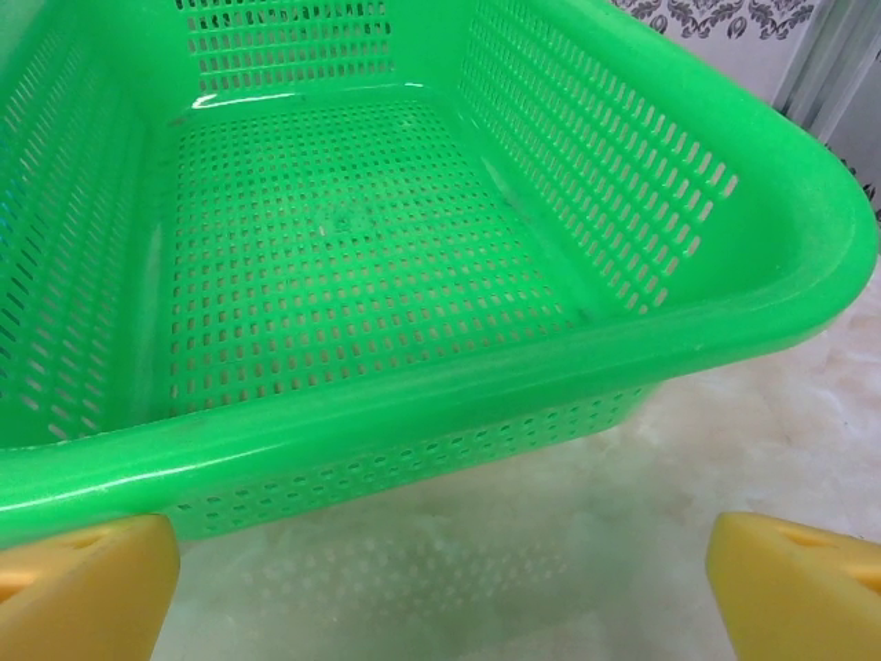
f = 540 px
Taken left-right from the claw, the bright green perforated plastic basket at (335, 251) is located 5.2 centimeters left.
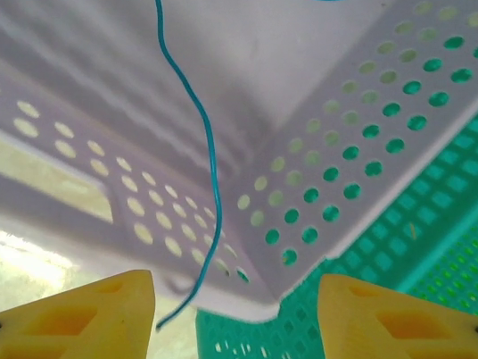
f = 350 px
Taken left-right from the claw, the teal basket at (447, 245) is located 9.4 centimeters right.
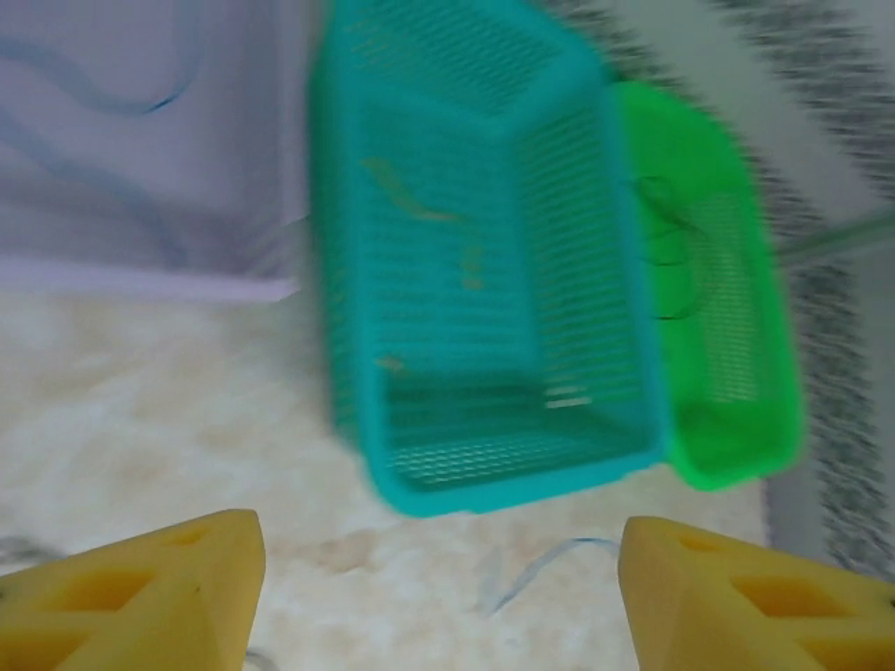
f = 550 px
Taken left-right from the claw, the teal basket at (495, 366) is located 4.4 centimeters right.
